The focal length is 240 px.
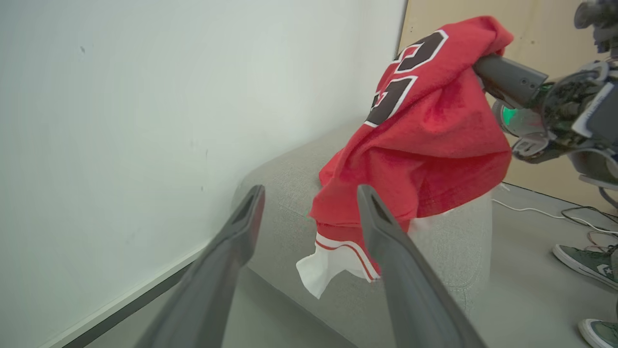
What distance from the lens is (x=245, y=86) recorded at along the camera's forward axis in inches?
24.66

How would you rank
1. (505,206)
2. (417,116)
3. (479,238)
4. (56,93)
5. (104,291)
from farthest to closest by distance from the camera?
(505,206) → (104,291) → (479,238) → (56,93) → (417,116)

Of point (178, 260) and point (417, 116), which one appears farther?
point (178, 260)

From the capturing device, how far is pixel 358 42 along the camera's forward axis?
3.404 feet

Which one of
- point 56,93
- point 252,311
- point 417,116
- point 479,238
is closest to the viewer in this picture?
point 417,116

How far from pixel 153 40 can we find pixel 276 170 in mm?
348

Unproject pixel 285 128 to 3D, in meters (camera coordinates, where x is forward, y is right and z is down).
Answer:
(0.824, -0.079, -0.132)

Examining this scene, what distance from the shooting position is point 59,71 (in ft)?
1.09

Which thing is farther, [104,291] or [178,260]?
[178,260]

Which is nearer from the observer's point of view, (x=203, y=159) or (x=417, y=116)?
(x=417, y=116)

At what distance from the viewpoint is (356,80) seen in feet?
3.75

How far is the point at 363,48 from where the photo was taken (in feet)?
3.59

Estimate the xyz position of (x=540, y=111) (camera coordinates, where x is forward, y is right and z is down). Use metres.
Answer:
(0.178, 0.184, -0.044)

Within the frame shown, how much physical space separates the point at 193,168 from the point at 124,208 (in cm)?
16.3

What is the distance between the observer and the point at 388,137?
0.591 ft

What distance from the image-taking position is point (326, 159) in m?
0.61

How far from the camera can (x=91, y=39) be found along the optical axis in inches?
13.83

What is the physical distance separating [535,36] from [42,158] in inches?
68.14

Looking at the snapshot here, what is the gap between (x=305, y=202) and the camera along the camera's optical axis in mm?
479

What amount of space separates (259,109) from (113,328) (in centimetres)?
64.9

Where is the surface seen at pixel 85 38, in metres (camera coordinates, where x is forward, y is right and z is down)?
(0.344, -0.342, -0.197)

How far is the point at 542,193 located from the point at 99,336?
1864 millimetres

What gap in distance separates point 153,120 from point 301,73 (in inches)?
19.19
